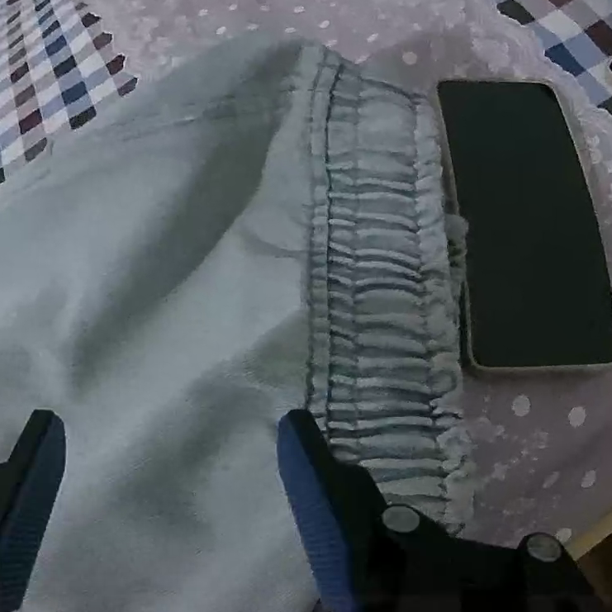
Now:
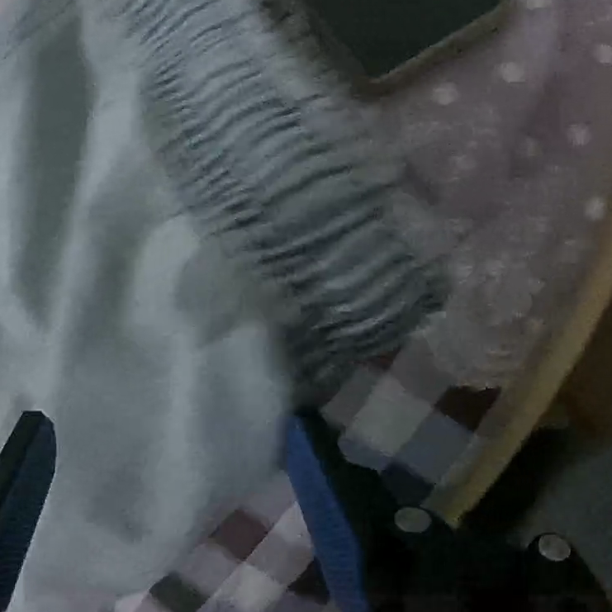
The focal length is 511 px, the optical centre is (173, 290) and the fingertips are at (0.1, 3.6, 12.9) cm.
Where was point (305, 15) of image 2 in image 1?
[461, 281]
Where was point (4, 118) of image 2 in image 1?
[146, 181]
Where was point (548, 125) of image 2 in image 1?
[575, 467]
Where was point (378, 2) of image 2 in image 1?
[522, 287]
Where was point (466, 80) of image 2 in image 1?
[542, 402]
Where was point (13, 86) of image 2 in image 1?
[176, 159]
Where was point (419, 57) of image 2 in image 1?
[520, 368]
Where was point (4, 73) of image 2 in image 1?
[173, 139]
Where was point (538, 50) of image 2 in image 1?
[607, 405]
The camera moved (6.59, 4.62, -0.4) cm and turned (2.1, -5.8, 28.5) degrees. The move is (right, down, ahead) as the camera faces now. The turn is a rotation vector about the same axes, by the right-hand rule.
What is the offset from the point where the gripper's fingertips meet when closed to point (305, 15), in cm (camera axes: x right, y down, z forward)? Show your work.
In image 1: (461, 281)
Lens distortion: large, but it mostly cancels out here
With the camera's turn undone = (461, 281) rotated by (-2.1, 5.8, -28.5) degrees = (492, 142)
Disparity in x = 492 - 305 = 187 px
Pixels from centre = 492 - 173 = 319 px
Depth = (focal length * move right - pixels from centre * move ahead) / disparity = (511 * 6.59 - 319 * (-0.4)) / 187 = (3367.49 - (-127.6)) / 187 = 3495.09 / 187 = 18.7 cm
Right of the camera ~ 5.5 cm
Down from the camera ~ -11.6 cm
Offset = (right, down, depth) - fingertips = (5.5, -11.6, 18.7) - (0.1, 3.6, 12.9) = (5.4, -15.2, 5.8) cm
Would closing now pinch that exact spot? no
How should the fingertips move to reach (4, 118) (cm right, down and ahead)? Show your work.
In image 1: (146, 181)
Lens distortion: too large to triangulate
Estimated depth ~ 21.1 cm
Right of the camera ~ -7.6 cm
Down from the camera ~ -7.7 cm
Offset = (right, down, depth) - fingertips = (-7.6, -7.7, 21.1) - (0.1, 3.6, 12.9) = (-7.7, -11.3, 8.2) cm
Would closing now pinch that exact spot? no
